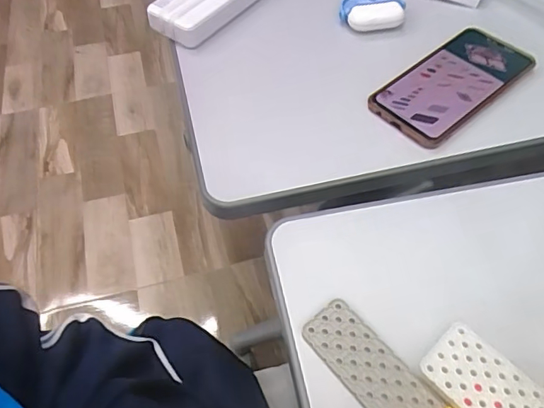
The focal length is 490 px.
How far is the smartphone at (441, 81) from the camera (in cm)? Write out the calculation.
Edge pixels: (395, 128), (501, 40)
Actual span across the view ≈ 12.9 cm
Span in pixels = √((501 − 395)² + (128 − 40)²) = 138 px
Depth = focal length × actual span / span in pixels = 490 × 12.9 / 138 = 45.8 cm
